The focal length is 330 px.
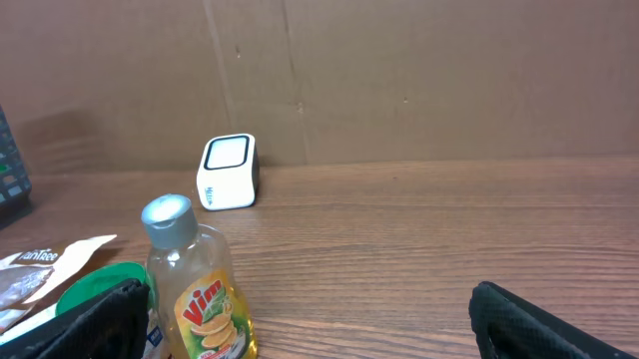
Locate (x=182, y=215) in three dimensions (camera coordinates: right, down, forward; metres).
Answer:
(-0.086, 0.024, 0.206)

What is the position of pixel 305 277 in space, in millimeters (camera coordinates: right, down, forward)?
(-13, 113, 366)

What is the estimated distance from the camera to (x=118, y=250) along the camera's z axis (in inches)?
17.96

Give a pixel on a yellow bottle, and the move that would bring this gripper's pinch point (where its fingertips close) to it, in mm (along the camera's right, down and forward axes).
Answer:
(200,293), offset (-81, 46, 129)

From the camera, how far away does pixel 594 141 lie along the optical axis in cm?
53.7

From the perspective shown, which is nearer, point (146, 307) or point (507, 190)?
point (146, 307)

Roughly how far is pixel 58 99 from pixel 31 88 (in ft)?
0.215

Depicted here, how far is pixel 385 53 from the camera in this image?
21.22 inches

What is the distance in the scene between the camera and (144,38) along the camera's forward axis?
61.1cm

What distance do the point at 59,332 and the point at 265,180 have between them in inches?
21.80

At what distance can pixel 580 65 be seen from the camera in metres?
0.494

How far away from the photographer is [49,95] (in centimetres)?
71.7

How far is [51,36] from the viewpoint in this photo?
0.650 metres

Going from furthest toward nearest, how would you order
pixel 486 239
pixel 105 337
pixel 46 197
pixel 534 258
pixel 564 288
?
pixel 46 197
pixel 486 239
pixel 534 258
pixel 564 288
pixel 105 337

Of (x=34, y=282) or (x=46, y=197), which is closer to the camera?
(x=34, y=282)

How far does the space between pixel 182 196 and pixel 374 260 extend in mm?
241

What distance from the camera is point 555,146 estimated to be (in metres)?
0.553

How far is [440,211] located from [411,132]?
0.191 m
